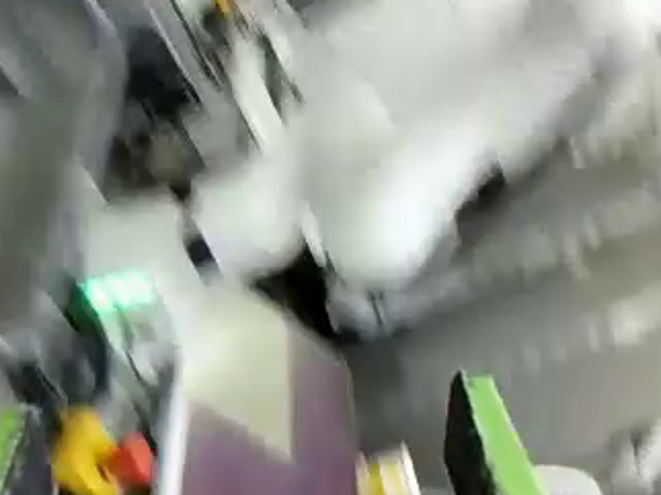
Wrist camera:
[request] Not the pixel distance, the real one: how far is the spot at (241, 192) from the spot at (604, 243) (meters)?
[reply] Close to 3.10 m.
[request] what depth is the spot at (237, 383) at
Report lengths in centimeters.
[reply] Maybe 101 cm.
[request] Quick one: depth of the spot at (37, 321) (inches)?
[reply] Around 11 in.
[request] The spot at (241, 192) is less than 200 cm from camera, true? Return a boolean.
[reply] true
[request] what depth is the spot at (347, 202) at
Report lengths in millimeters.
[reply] 739 mm from the camera.
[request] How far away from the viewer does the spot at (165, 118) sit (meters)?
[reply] 1.93 m from the camera.
